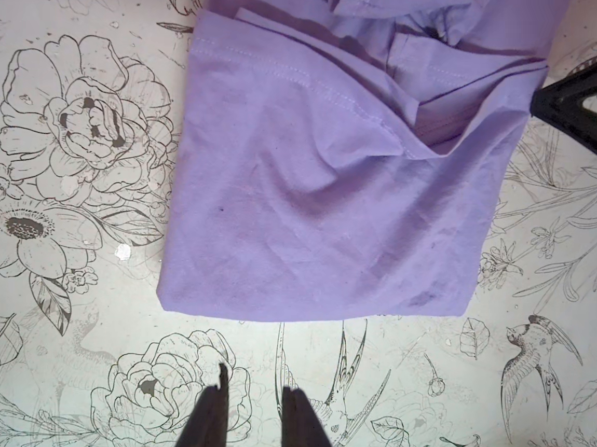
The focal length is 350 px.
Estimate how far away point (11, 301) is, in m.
0.253
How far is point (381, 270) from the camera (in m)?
0.253
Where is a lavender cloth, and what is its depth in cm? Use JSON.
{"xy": [353, 126], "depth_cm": 23.4}
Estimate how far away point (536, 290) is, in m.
0.338
